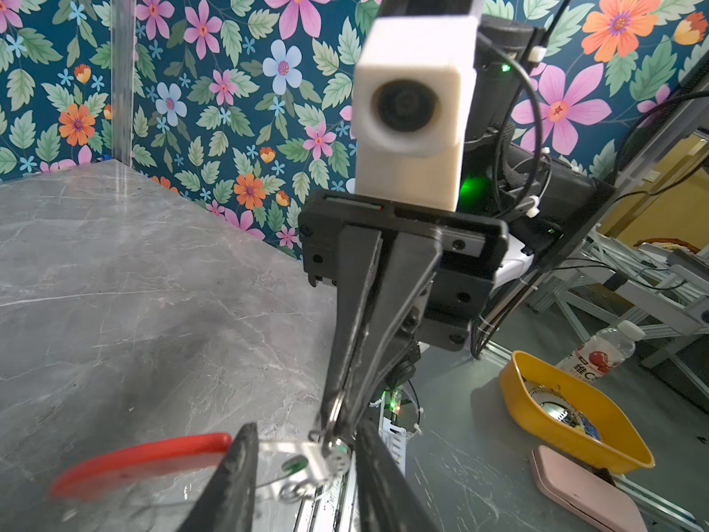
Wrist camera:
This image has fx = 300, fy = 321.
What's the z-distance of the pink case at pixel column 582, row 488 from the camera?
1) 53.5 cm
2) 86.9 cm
1) 53.5 cm
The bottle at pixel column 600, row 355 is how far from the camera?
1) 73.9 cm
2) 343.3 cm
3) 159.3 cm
1) 73.9 cm
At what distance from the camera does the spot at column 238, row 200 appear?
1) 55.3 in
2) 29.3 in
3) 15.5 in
2) 29.3 in
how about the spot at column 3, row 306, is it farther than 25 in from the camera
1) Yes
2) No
2) No
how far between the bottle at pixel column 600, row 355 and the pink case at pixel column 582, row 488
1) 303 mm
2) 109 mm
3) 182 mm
1) 303 mm
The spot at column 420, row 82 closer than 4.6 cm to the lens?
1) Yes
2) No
2) No
